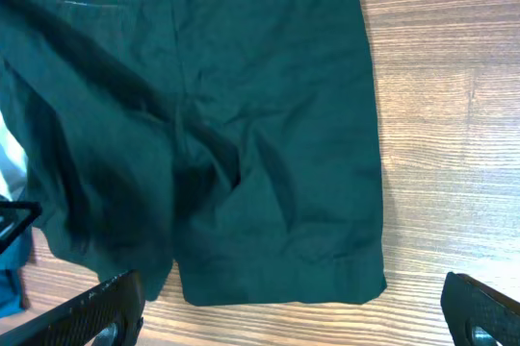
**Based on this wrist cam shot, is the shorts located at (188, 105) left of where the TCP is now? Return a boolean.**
True

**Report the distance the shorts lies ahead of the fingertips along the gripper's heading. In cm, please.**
31.4

